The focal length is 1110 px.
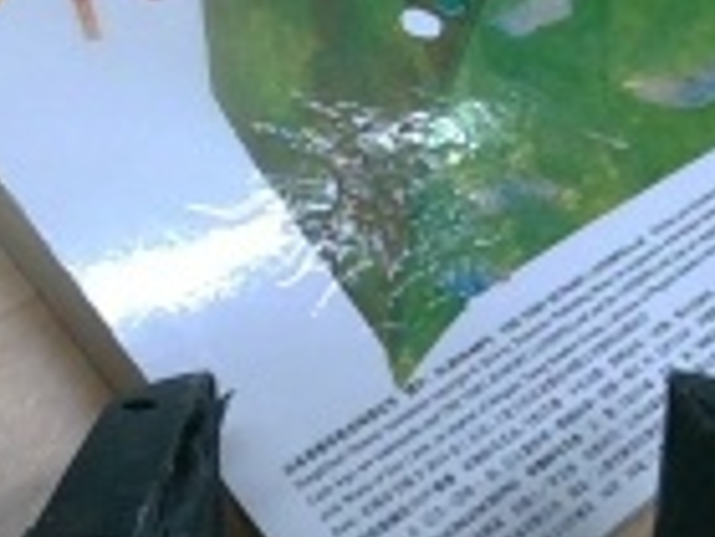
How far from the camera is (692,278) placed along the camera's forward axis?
135mm

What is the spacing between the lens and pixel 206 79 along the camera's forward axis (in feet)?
0.448

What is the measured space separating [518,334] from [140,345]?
0.138 ft

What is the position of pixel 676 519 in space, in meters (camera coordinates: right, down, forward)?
(0.026, 0.020, 0.089)

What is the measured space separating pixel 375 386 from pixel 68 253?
36 millimetres

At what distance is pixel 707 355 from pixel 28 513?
0.255ft

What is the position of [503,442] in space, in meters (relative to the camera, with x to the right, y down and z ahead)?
(0.016, 0.019, 0.118)

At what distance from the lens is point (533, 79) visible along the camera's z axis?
0.486ft

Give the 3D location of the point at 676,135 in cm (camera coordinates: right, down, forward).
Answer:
(4.1, -1.7, 14.8)

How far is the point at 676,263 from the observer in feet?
0.446

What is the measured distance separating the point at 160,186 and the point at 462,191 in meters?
0.036

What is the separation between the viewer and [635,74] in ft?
0.499

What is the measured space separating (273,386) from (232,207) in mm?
23

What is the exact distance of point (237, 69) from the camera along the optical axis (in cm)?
13.8

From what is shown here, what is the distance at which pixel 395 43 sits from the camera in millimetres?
146

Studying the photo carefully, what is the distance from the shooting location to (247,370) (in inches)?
4.58

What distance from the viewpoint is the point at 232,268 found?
12.3 centimetres
